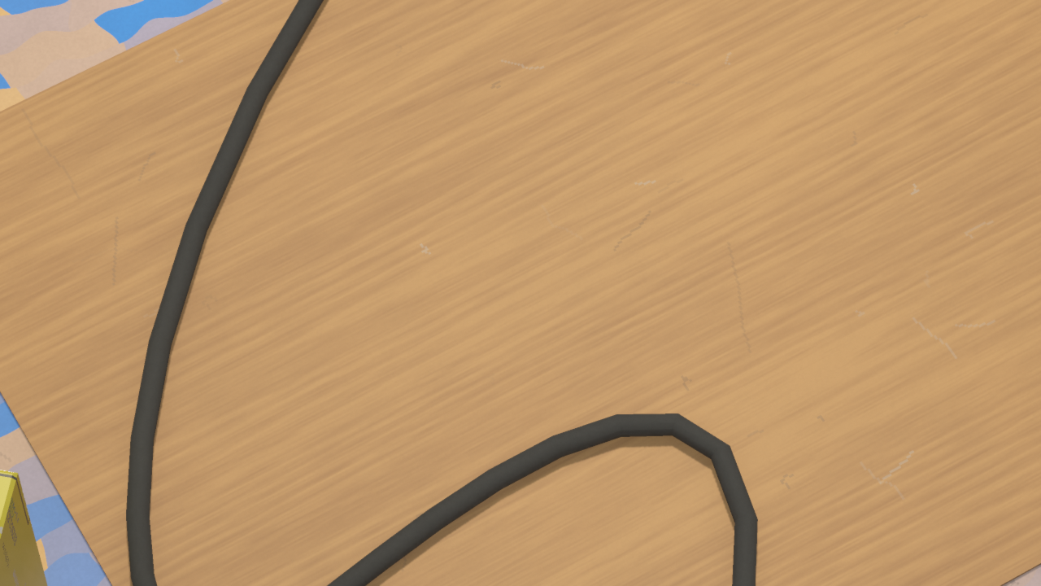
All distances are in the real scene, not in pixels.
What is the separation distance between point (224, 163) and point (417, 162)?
0.142 ft

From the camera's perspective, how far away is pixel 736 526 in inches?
33.07

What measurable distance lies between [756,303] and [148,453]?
13.7 centimetres

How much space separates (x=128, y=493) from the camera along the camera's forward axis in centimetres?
84.4

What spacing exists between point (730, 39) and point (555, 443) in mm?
111

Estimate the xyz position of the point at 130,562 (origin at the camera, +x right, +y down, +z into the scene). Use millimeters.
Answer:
(-82, 57, 836)

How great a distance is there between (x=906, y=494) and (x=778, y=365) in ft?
0.13

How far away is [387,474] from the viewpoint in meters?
0.85

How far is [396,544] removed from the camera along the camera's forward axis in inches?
32.94

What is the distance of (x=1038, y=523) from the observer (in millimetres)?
845

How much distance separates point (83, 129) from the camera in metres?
0.89

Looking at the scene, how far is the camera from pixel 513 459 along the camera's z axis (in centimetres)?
84.6

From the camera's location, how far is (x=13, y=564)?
2.572 ft

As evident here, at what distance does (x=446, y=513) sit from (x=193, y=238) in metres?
0.09

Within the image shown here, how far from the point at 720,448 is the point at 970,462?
5.4 cm

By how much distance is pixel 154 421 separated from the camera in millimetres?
851

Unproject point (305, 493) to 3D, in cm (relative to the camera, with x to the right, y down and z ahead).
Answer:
(-4.6, 4.3, 84.8)

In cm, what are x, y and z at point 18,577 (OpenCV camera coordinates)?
(-10.0, 5.7, 79.1)
